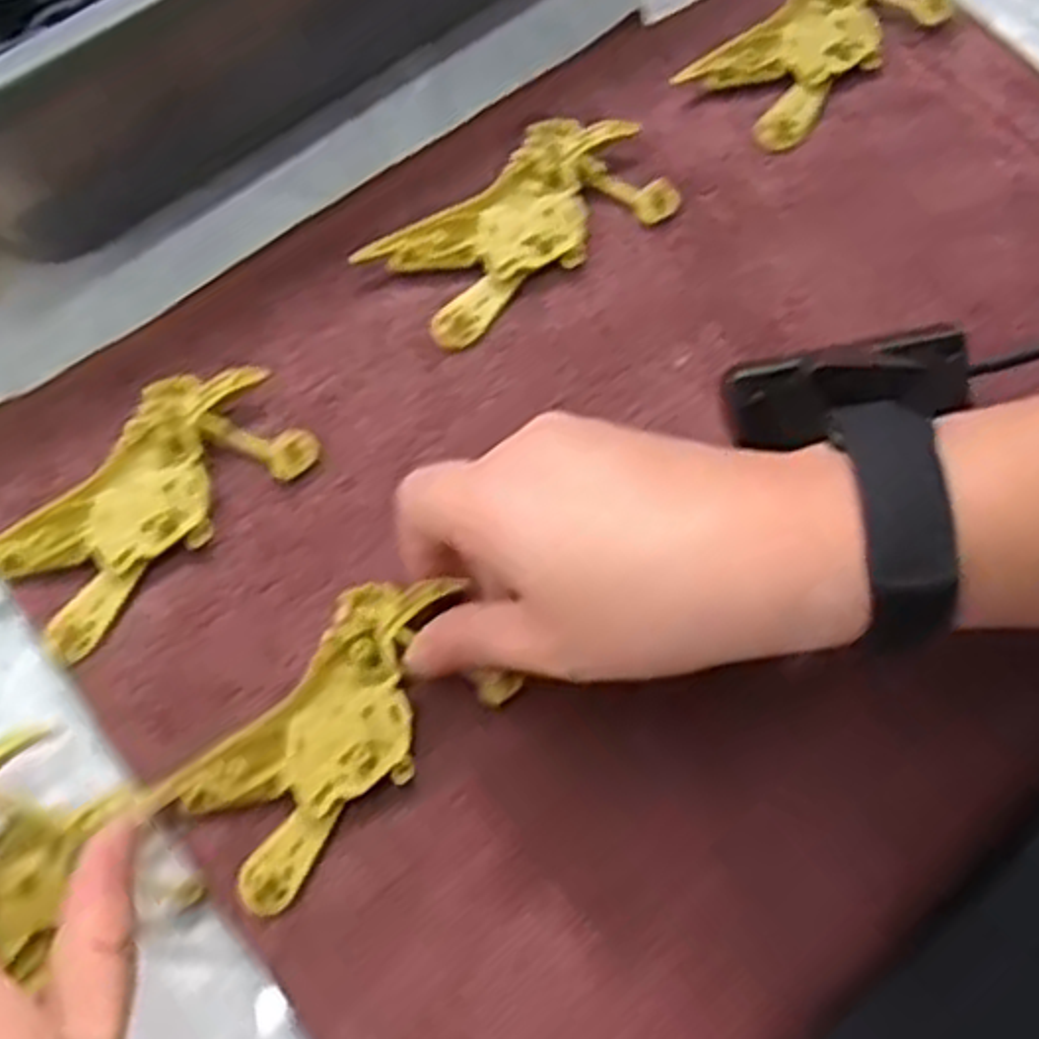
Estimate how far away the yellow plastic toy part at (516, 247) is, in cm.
43.2
